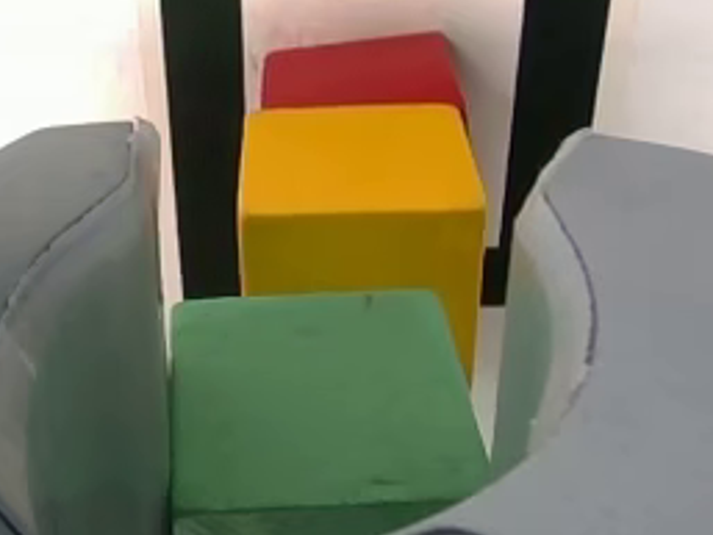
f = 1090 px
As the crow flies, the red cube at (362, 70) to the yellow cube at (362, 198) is 6 cm.
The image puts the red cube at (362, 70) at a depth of 23 cm.
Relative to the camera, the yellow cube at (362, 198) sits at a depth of 18 cm.
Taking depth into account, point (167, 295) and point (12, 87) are 7 cm apart.
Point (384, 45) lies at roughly 24 cm from the camera.
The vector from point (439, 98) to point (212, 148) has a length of 6 cm.
